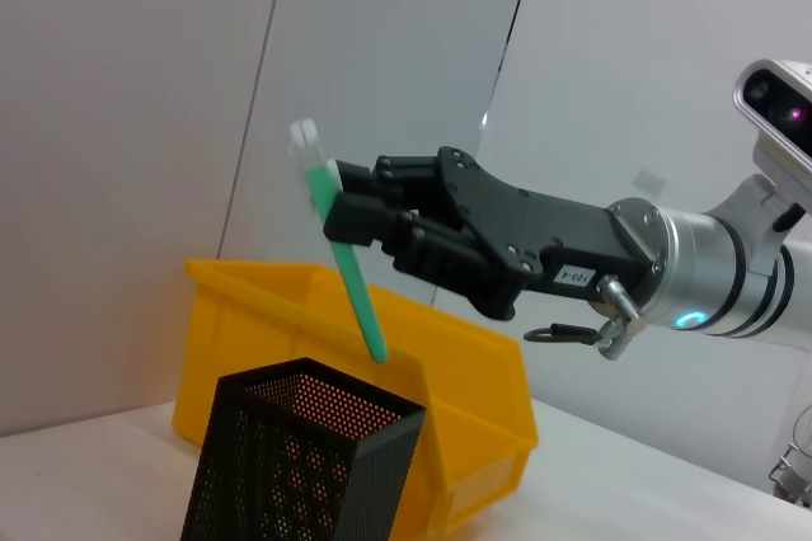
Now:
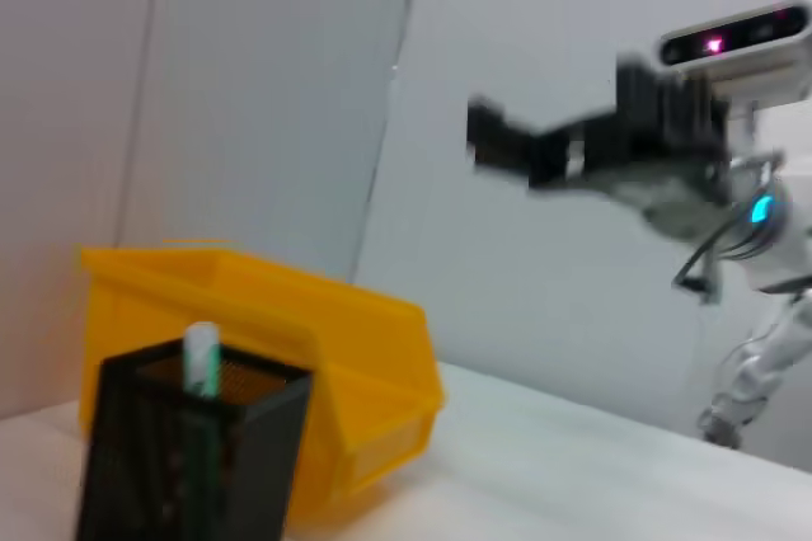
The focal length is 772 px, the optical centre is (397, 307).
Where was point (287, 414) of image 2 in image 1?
[395, 447]
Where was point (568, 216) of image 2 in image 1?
hidden
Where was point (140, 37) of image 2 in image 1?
[262, 53]
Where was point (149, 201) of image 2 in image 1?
[256, 214]
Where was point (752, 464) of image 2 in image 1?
out of view
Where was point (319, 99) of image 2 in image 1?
[424, 120]
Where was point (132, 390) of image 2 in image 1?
[246, 410]
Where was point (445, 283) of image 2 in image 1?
[535, 313]
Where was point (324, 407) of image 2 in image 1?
[426, 439]
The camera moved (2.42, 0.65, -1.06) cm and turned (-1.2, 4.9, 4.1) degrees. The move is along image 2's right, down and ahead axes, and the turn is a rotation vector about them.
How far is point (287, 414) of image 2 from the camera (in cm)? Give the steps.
Same point in image 1: (395, 447)
Lens distortion: small
Corrected for the turn = (395, 447) rotated by (1.2, -4.9, -4.1) degrees = (338, 433)
Shift in x = 338 − 287 = 51 px
Pixels from centre = 338 − 397 = -59 px
Depth = (focal length × move right − pixels from centre × move ahead) / shift = (772 × 2.42 − (-59) × (-1.06)) / 51 = (1868.24 − 62.54) / 51 = 1805.7 / 51 = 35.4 cm
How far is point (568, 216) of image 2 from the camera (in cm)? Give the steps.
Same point in image 1: hidden, so can't triangulate
Depth ≈ 84.8 cm
